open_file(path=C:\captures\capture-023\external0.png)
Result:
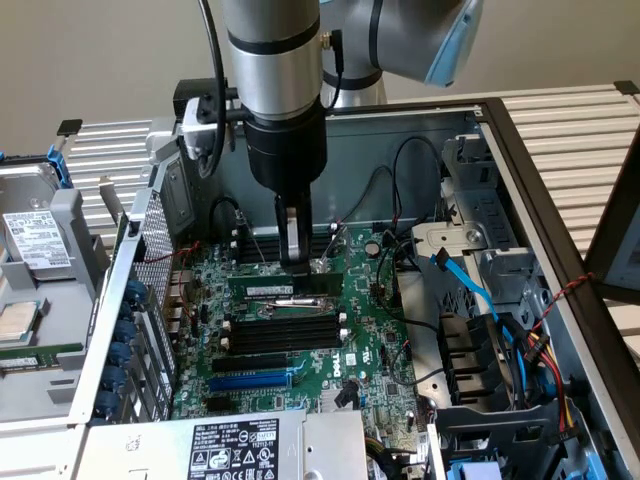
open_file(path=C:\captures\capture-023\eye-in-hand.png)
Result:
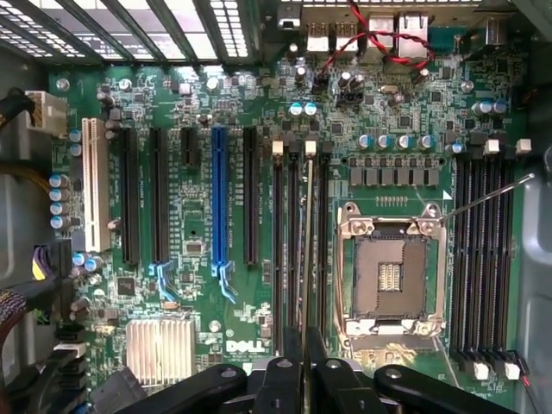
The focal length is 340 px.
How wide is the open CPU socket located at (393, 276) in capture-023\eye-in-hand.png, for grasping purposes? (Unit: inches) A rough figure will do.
Roughly 3 inches.
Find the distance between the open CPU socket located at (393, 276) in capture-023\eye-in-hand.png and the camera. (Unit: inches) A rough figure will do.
Roughly 9 inches.
